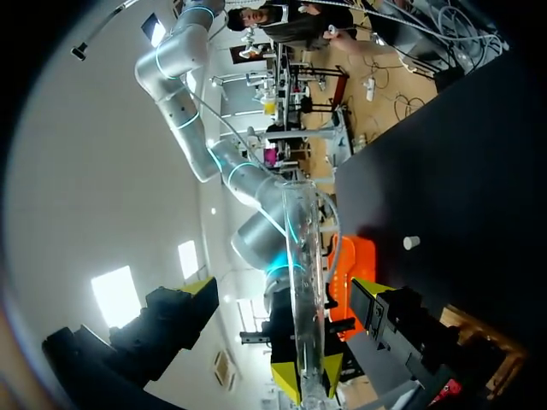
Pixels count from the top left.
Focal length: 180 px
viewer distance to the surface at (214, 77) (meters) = 3.20
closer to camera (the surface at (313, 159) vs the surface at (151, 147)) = surface at (151, 147)
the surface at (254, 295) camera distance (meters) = 5.24
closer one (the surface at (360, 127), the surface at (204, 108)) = surface at (360, 127)
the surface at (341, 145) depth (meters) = 2.03
